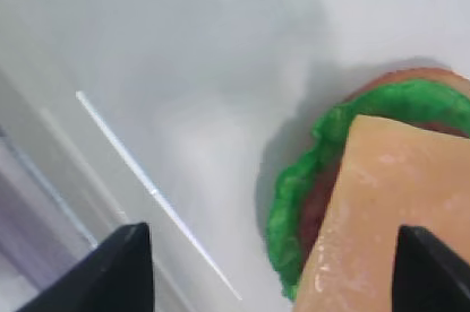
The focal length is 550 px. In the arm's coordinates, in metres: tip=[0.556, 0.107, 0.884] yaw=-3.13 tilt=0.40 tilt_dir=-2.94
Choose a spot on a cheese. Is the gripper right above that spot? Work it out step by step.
Cheese: pixel (456, 187)
Where the gripper would land: (166, 117)
Gap right in the image ≈ 0.099 m
Gap up in the image ≈ -0.026 m
Image right, in the arm's axes = (cos(yaw), sin(yaw)) = (cos(-3.13), sin(-3.13)) = (-1.000, -0.012)
Image up, in the arm's axes = (-sin(yaw), cos(yaw)) = (0.012, -1.000)
Move = gap right × image right + gap up × image up = 0.099 × (-1.000, -0.012) + (-0.026) × (0.012, -1.000) = (-0.099, 0.025) m
Target = tip + move = (0.556, 0.107) + (-0.099, 0.025) = (0.457, 0.132) m
Distance to move = √((-0.099)² + 0.025²) = 0.102 m
Lined up (within 0.02 m)? 0.102 ≥ 0.02, so no
